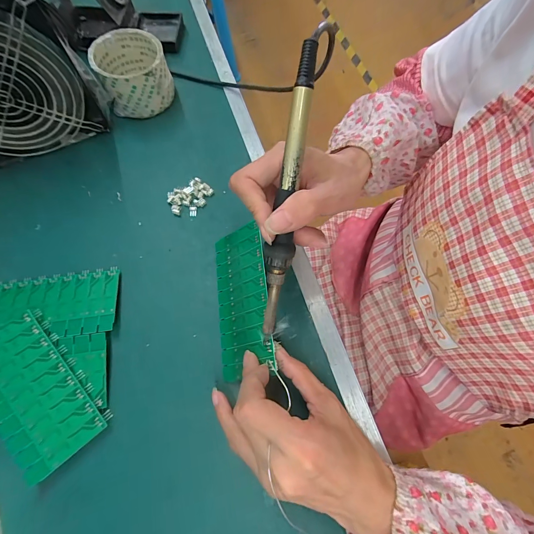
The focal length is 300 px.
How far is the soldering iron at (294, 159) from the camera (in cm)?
19.9
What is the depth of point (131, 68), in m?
0.34
